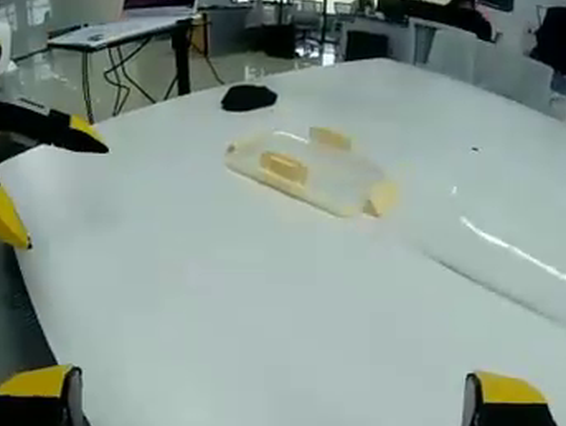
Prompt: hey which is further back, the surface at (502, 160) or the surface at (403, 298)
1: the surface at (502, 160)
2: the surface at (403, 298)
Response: 1

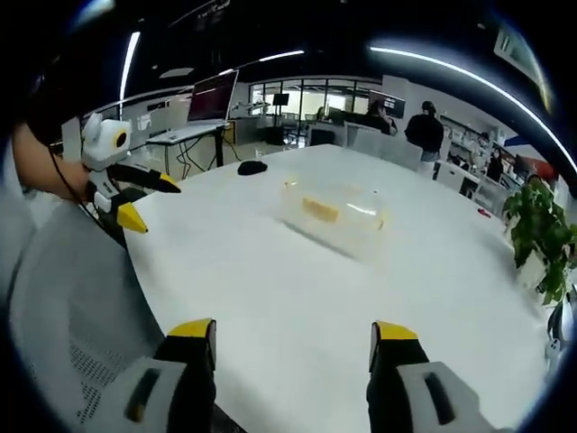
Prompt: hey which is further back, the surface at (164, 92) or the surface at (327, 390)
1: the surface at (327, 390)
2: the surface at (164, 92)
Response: 2

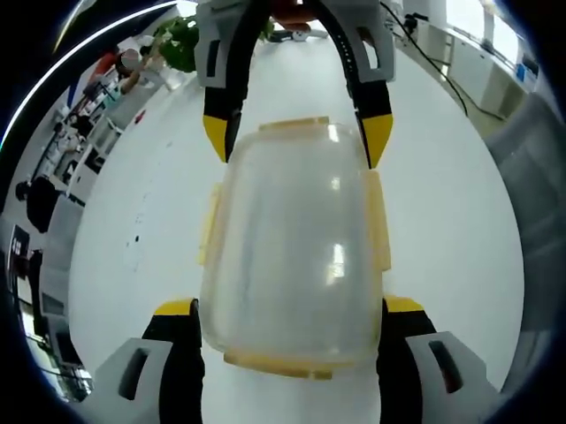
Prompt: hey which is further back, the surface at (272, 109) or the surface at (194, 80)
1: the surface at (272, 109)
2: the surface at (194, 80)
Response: 2

